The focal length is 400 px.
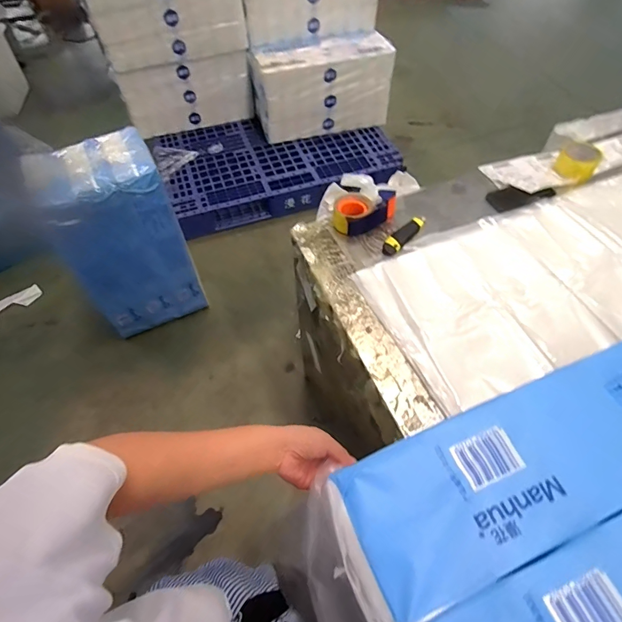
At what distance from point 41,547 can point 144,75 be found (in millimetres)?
2583

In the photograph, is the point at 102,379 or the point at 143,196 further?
the point at 102,379

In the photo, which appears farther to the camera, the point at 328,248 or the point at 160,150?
the point at 160,150

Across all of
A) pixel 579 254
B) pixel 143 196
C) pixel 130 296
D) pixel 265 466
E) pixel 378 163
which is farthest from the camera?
pixel 378 163

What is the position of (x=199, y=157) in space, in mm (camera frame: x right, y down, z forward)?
(-656, -892, 2367)

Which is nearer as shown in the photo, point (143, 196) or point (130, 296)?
point (143, 196)

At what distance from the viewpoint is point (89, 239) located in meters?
1.39

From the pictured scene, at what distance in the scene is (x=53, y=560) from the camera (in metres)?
0.22

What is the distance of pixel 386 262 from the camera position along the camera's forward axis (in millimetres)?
908

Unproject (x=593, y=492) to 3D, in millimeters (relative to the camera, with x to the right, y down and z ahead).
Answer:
(249, 161, 343)

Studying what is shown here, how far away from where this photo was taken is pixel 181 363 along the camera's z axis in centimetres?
182.9

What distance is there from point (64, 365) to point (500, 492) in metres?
1.77

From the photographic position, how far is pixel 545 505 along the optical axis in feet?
1.11

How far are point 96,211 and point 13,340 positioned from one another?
33.11 inches

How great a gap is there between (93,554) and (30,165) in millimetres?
1497

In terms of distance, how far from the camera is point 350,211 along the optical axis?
3.217 feet

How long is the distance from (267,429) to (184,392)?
123.6 centimetres

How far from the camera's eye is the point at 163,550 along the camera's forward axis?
1.27m

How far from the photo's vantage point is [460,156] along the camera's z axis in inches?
101.43

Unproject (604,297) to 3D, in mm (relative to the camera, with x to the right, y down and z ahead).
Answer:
(612, -26, 829)

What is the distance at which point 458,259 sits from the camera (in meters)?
0.90

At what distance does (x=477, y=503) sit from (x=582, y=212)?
937 mm

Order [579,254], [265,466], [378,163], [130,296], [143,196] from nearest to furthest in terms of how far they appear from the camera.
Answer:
[265,466] < [579,254] < [143,196] < [130,296] < [378,163]
